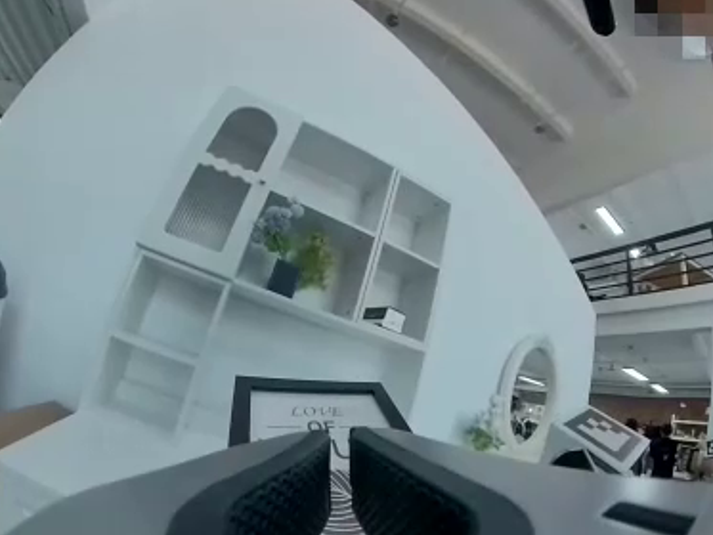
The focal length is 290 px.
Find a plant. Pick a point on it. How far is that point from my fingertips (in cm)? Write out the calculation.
Where the fingertips would meet: pixel (351, 426), depth ~ 11.0 cm
Plant: pixel (314, 258), depth ~ 102.1 cm
Ahead = object depth - fingertip depth = 102.1 - 11.0 = 91.1 cm
Right of the fingertips ~ -6.9 cm
Down from the fingertips ~ -18.1 cm
Total distance = sqrt(ahead**2 + right**2 + down**2) = sqrt(91.1**2 + (-6.9)**2 + (-18.1)**2) = 93.1 cm
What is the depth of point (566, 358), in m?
1.780
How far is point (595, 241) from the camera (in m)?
4.573
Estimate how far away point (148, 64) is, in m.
1.058
